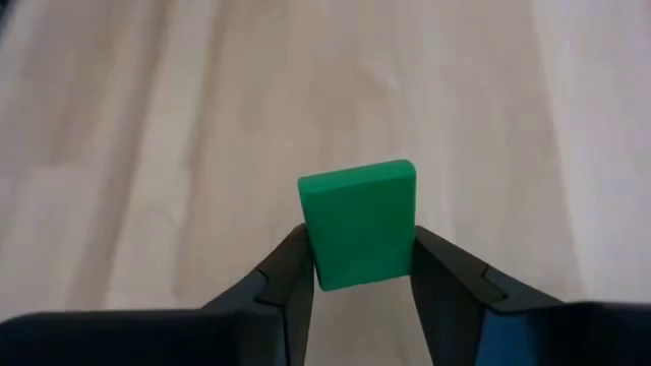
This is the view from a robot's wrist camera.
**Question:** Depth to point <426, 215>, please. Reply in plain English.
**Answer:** From where the picture was taken, point <426, 215> is about 15.7 cm away.

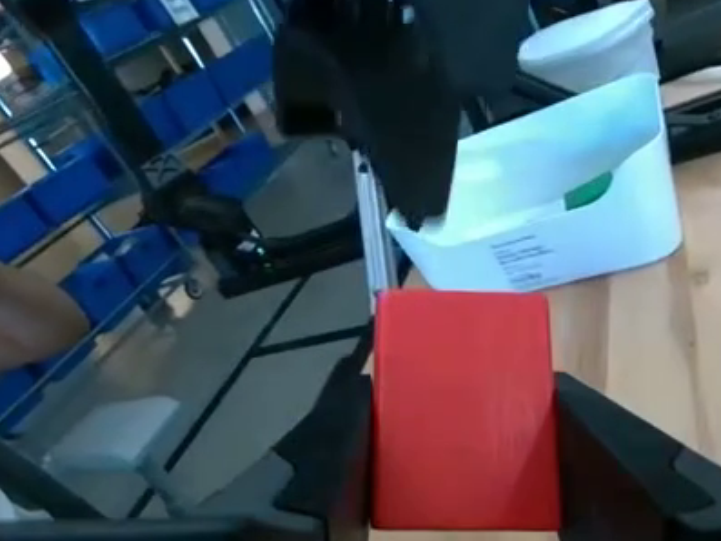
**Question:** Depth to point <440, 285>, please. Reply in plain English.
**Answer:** From where the picture was taken, point <440, 285> is about 43.8 cm away.

